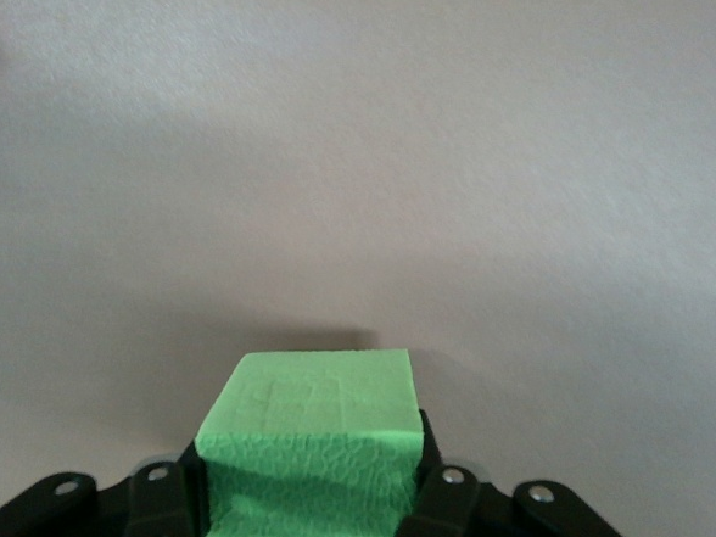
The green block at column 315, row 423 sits 4.9 inches from the camera.
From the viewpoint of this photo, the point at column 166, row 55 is 7.0 inches away.
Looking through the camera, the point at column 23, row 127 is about 7.2 inches away.
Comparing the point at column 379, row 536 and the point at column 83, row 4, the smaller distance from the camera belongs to the point at column 379, row 536.
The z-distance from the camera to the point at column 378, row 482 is 4.8 inches.
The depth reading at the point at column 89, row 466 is 8.3 inches.
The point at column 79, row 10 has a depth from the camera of 6.8 inches.
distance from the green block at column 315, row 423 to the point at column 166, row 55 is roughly 5.8 inches
